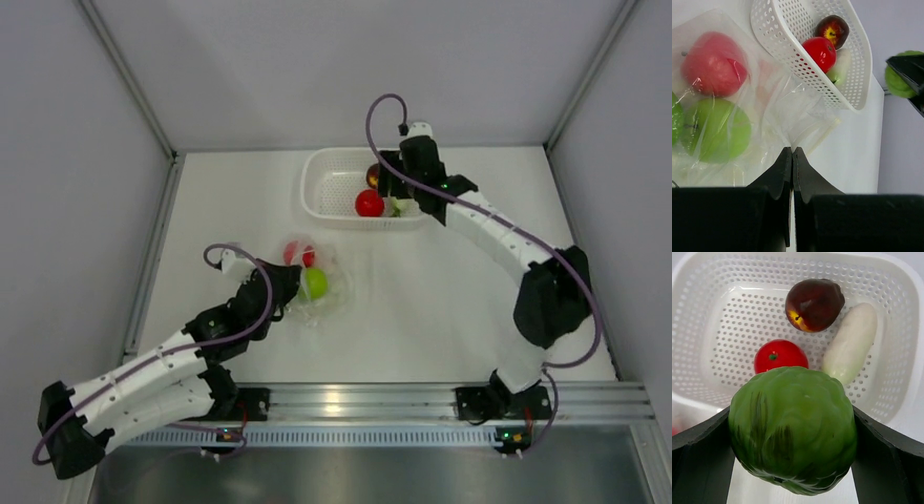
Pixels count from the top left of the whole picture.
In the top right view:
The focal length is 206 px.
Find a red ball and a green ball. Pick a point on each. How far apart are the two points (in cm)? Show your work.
Red ball: at (714, 63), depth: about 23.8 cm
Green ball: at (718, 128), depth: about 23.5 cm
Gap in the image plane: about 7.7 cm
Depth gap = 23.8 - 23.5 = 0.3 cm
Total distance = sqrt(gap in the image plane^2 + depth gap^2) = sqrt(7.7^2 + 0.3^2) = 7.7 cm
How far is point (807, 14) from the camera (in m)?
0.480
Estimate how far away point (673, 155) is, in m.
0.232
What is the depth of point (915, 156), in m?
0.756
